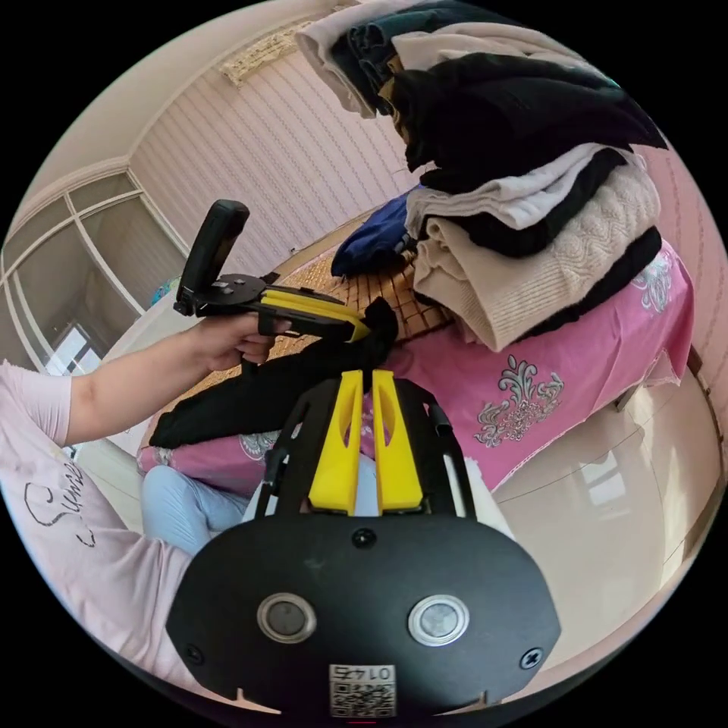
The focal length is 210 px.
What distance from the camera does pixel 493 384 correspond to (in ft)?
0.740

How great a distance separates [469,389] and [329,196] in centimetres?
228.1

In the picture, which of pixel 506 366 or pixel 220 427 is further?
pixel 220 427

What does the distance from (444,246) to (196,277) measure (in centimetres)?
26.6

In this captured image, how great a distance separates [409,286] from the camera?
0.374 meters

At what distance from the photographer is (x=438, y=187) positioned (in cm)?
19.1

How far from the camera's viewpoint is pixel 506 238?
12.4 cm

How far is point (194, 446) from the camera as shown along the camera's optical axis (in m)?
0.444

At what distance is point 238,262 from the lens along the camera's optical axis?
2027 mm

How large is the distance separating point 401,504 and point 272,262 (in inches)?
102.79

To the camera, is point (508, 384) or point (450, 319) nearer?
point (508, 384)

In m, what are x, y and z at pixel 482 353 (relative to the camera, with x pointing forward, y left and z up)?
(0.227, -0.137, 0.021)

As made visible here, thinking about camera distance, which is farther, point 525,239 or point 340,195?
point 340,195

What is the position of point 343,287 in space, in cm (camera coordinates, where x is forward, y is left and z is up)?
(54.8, 5.8, 22.8)

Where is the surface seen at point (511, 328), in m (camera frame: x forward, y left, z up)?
(0.145, -0.116, 0.034)

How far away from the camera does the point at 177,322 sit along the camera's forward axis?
4.723 feet

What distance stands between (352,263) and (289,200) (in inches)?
77.75

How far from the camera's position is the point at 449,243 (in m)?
0.195

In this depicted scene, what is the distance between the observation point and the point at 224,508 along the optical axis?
21.98 inches

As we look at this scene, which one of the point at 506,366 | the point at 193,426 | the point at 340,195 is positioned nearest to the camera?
the point at 506,366

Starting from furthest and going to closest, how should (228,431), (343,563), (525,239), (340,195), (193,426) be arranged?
1. (340,195)
2. (193,426)
3. (228,431)
4. (525,239)
5. (343,563)

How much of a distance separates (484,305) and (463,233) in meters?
0.103

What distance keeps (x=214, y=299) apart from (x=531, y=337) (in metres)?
0.343
